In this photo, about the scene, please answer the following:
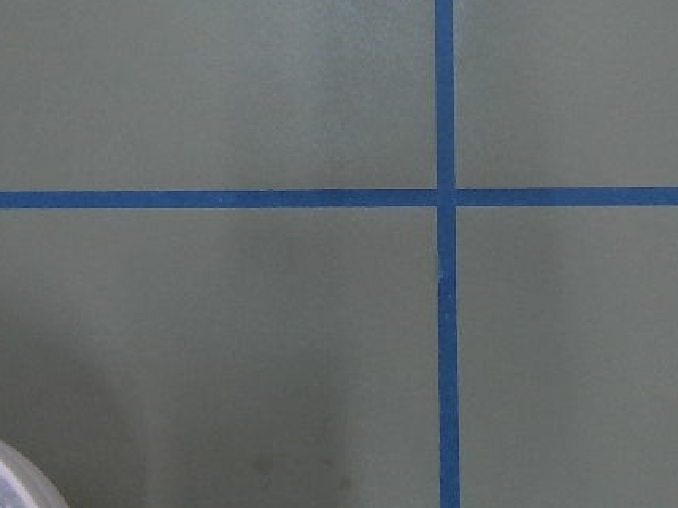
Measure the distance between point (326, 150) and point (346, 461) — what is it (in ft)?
0.55

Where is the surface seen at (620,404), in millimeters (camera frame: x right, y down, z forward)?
(144, 77, 378)

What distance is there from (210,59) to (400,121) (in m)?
0.12

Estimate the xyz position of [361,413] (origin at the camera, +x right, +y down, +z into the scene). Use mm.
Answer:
(12, 83, 385)

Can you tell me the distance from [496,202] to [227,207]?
0.484 feet

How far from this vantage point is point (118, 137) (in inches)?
16.44

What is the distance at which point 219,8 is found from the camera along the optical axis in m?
0.43

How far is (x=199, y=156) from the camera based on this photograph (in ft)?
1.35

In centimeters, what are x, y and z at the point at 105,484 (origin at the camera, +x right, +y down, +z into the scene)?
(-12.2, 12.1, 38.7)

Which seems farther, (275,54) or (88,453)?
(275,54)

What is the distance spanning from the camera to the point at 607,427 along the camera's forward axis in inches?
14.84

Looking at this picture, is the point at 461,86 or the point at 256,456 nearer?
the point at 256,456

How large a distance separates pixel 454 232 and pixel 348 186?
6.3cm

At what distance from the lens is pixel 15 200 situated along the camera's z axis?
415 mm

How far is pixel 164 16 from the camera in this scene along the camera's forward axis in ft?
1.40

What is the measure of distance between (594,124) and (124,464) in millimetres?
312

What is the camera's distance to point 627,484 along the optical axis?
372 millimetres

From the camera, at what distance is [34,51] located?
0.43 meters

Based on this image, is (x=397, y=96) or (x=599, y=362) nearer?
(x=599, y=362)

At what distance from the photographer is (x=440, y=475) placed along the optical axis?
37.8 centimetres

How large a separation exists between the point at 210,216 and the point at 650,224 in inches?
9.37
